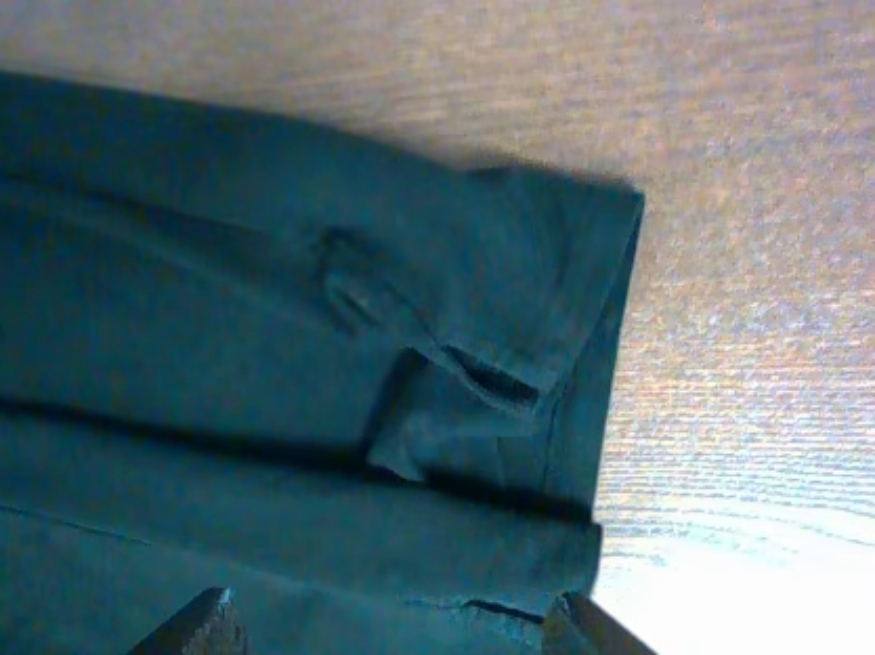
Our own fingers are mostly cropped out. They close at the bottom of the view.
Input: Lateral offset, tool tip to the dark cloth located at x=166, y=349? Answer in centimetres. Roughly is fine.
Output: That's 10 cm to the left.
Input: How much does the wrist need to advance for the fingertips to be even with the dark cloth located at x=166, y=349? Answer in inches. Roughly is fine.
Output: The dark cloth located at x=166, y=349: 8 in.
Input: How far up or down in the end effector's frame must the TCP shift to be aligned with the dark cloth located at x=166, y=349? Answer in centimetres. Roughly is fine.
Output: You'd move 4 cm down.
